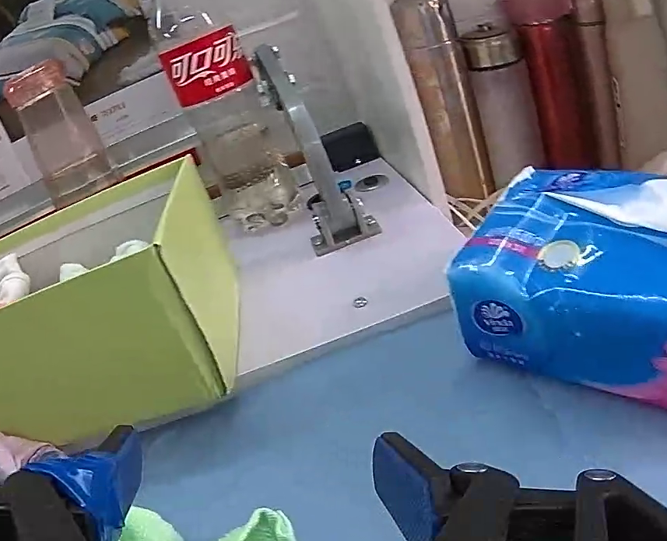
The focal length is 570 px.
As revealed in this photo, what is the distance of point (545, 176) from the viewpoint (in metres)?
0.28

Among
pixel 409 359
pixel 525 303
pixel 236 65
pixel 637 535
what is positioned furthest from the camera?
pixel 236 65

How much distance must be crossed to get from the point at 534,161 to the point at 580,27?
0.15 m

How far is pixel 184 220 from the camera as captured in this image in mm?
308

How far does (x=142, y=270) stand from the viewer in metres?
0.25

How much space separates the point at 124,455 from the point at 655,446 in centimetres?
19.5

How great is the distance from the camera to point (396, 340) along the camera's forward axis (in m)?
0.30

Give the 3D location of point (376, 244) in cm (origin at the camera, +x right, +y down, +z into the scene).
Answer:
(2.8, -1.7, 37.9)

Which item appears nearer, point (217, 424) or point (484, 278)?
point (484, 278)

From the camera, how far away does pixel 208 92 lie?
394mm

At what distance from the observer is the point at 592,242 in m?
0.22

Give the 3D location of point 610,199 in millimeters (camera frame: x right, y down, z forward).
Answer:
(122, -32, 234)

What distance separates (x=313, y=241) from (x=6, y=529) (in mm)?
335

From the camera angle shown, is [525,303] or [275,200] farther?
[275,200]

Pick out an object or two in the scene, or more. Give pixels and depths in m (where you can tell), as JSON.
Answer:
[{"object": "cola bottle", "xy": [209, 86], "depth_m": 0.392}, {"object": "blue table", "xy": [415, 397], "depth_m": 0.265}, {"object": "glass jar", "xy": [61, 137]}, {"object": "blue tissue pack", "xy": [618, 296], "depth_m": 0.200}, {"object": "grey metal bracket", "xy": [314, 156], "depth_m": 0.355}]

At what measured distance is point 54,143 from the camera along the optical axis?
402 mm

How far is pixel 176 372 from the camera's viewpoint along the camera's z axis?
0.27 m

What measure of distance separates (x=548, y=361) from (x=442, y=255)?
0.393 feet
